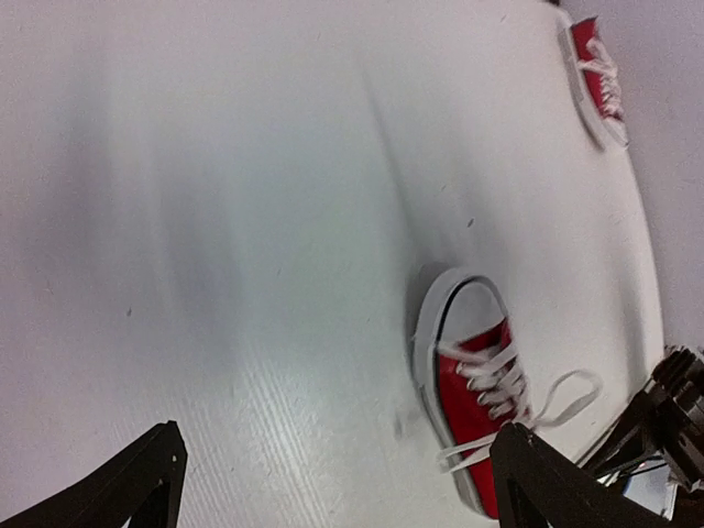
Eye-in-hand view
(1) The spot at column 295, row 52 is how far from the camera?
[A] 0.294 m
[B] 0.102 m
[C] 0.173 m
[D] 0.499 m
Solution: [A]
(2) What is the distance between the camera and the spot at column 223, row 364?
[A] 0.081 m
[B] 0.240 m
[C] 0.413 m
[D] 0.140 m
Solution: [B]
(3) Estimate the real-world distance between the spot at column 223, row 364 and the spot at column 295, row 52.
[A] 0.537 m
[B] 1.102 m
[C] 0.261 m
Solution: [C]
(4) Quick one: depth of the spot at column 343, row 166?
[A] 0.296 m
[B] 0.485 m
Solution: [A]
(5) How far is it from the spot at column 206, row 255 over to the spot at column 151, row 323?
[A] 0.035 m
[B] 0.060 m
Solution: [B]
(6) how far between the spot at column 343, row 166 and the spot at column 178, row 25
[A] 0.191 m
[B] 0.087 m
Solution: [A]
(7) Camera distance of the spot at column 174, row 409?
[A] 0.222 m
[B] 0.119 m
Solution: [A]
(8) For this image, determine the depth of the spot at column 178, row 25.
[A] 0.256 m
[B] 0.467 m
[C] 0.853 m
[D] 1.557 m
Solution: [A]
